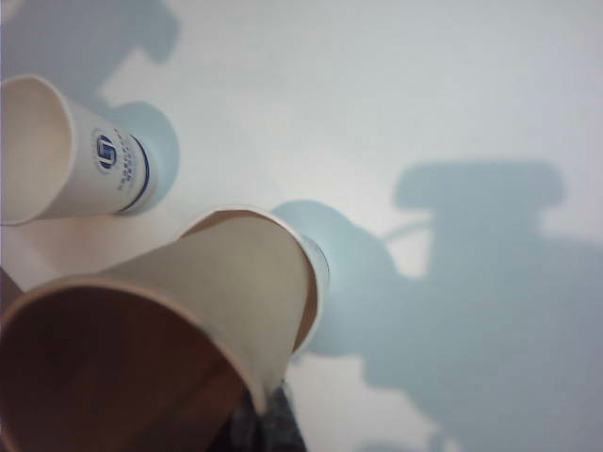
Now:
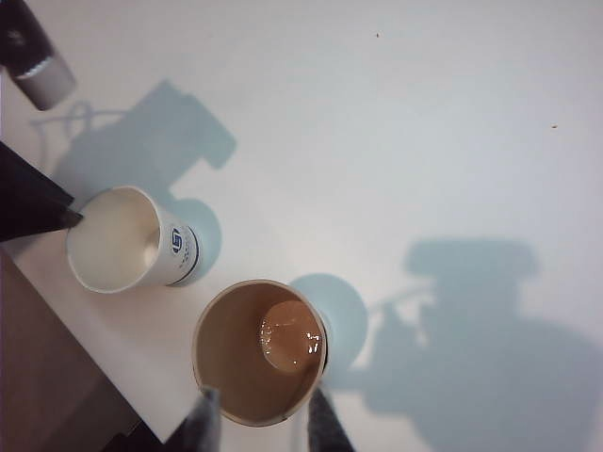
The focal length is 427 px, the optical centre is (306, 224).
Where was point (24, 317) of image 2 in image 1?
hidden
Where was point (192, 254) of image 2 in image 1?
[139, 173]
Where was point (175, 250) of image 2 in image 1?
[105, 165]
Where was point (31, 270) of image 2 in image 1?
out of view
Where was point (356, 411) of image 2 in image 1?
[356, 367]
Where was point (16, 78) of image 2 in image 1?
moved
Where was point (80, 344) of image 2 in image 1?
[20, 287]
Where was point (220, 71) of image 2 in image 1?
out of view
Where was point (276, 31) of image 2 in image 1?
out of view
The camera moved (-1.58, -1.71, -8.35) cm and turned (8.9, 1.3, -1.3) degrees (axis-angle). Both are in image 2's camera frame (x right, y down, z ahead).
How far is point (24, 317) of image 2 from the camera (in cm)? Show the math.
Match in image 1: hidden, so can't triangulate
Depth ~ 122.5 cm
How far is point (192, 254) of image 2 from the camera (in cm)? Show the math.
Match in image 1: (139, 173)
Lens distortion: small
Corrected for the turn = (139, 173) rotated by (-8.9, -1.3, 1.3) degrees = (129, 236)
Parallax in x = 129 - 192 = -63 px
Pixels from centre = 129 - 306 = -177 px
Depth = (focal length * move right - pixels from centre * move ahead) / parallax = (427 * (-1.58) - (-177) * (-8.35)) / (-63) = (-674.66 - 1477.95) / (-63) = -2152.61 / (-63) = 34.2 cm
